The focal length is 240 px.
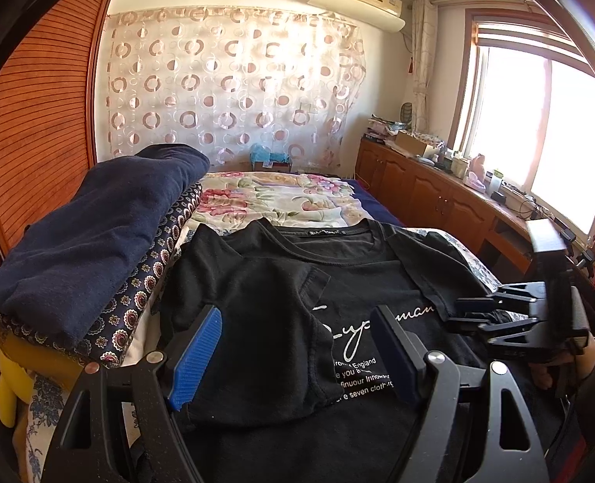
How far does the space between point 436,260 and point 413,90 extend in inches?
84.31

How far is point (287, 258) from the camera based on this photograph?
0.967 feet

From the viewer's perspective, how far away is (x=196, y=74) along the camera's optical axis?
137.8cm

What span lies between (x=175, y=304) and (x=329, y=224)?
0.788m

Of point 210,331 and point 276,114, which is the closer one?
point 210,331

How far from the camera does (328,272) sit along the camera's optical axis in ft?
0.923

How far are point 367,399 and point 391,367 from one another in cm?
10.8

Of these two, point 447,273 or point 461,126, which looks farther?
point 461,126

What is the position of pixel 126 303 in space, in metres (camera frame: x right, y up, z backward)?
(-0.117, -0.042, -0.130)

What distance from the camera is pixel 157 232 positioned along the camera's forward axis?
20.1cm

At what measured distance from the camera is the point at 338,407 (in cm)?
14.8

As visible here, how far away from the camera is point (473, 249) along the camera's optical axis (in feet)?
3.617

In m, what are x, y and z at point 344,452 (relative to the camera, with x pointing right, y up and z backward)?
(0.033, -0.144, -0.115)

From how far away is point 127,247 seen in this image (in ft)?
0.476

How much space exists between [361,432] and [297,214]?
858mm

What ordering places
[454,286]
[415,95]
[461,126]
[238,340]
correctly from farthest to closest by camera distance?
1. [415,95]
2. [461,126]
3. [454,286]
4. [238,340]

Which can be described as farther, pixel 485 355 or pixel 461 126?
pixel 461 126

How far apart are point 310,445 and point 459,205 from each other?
147.8cm

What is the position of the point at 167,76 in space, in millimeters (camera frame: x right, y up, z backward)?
(-978, 1265, -1307)

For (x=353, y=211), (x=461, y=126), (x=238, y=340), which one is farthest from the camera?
(x=461, y=126)

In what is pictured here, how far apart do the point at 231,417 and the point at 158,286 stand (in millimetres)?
139

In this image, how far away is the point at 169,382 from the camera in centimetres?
6.0

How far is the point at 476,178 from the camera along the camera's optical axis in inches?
47.08
